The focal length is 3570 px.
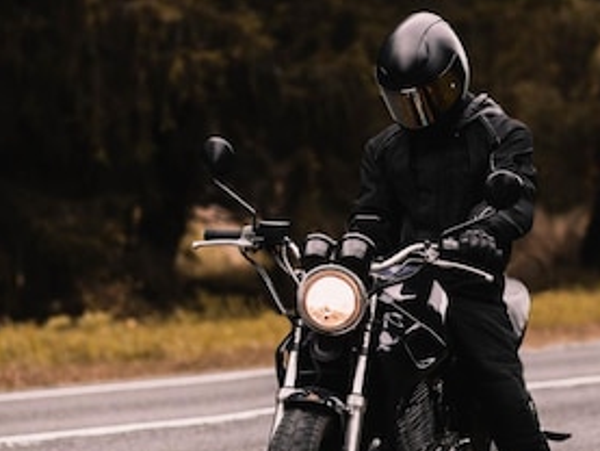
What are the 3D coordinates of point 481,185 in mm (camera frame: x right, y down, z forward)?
(638, -141, 12519)

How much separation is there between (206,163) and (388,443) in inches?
43.5

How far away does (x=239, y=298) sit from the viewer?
5005cm

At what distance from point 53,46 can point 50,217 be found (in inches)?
87.3

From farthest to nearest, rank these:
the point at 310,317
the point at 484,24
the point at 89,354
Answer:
the point at 484,24 > the point at 89,354 > the point at 310,317

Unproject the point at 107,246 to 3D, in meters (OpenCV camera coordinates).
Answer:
(-2.53, 0.27, 46.98)

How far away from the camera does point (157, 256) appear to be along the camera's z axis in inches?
1974

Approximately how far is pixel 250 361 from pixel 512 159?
1926 cm

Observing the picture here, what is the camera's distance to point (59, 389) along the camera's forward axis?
27127mm

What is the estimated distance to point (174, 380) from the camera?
28221 millimetres

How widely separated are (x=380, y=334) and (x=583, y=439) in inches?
358

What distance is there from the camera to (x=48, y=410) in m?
23.8

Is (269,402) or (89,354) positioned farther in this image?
(89,354)

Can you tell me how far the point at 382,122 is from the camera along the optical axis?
172ft

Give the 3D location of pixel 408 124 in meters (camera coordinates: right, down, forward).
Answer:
(0.37, -0.35, 12.32)

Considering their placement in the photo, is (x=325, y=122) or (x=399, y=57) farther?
(x=325, y=122)

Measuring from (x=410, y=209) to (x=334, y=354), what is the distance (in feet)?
3.97

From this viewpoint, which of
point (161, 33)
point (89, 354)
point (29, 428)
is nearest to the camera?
point (29, 428)

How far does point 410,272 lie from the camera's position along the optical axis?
11.8m

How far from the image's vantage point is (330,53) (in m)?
51.3

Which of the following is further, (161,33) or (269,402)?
(161,33)

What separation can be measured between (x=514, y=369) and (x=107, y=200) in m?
35.5

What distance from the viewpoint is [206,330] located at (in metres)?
36.2
